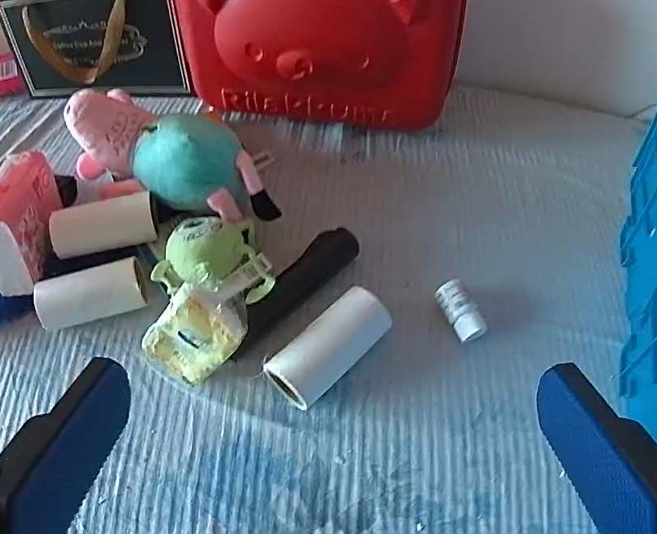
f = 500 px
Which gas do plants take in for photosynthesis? Plants take in carbon dioxide for photosynthesis.
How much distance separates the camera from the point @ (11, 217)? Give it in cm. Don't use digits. thirty-six centimetres
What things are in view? Plush toys, pale rolls, a dark cylinder, a small white bottle, a red case, a black bag, a blue plastic object
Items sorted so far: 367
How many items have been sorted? So far, 367 items have been sorted.
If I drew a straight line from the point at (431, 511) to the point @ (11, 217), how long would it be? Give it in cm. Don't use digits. forty-two centimetres
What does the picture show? A robot gripper's view of plush toys, pale rolls and other small items on a ridged, light-coloured surface, with a red case behind them.
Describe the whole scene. Plush toys and pale rolls are gathered mostly on the left of a ridged, light-coloured surface, while a small white bottle lies apart on the right. A red case with a raised animal face and a black bag stand at the back. Two blue and black gripper fingers reach in from the bottom corners, and part of a blue plastic object shows at the right edge.
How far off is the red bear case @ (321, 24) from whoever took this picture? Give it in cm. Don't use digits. forty-two centimetres
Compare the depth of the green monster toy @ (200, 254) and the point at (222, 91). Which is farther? the point at (222, 91)
